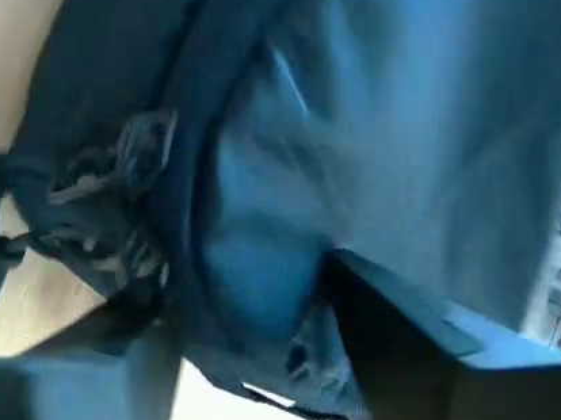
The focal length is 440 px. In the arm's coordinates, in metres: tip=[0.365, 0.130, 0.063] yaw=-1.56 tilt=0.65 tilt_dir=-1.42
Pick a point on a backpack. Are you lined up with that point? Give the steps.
Backpack: pixel (285, 119)
Going straight down, the gripper lands at: (264, 269)
Error right in the picture ≈ -0.001 m
Error up in the picture ≈ 0.037 m
Picture right, in the arm's axes = (cos(yaw), sin(yaw)) = (cos(-1.56), sin(-1.56)) = (0.011, -1.000)
Picture up, in the arm's axes = (-sin(yaw), cos(yaw)) = (1.000, 0.011)
Move = error right × picture right + error up × picture up = -0.001 × (0.011, -1.000) + 0.037 × (1.000, 0.011) = (0.037, 0.001) m
Target = tip + move = (0.365, 0.130) + (0.037, 0.001) = (0.402, 0.131) m
Length of the move = √(0.037² + 0.001²) = 0.037 m
Lined up (within 0.02 m)? 0.037 ≥ 0.02, so no
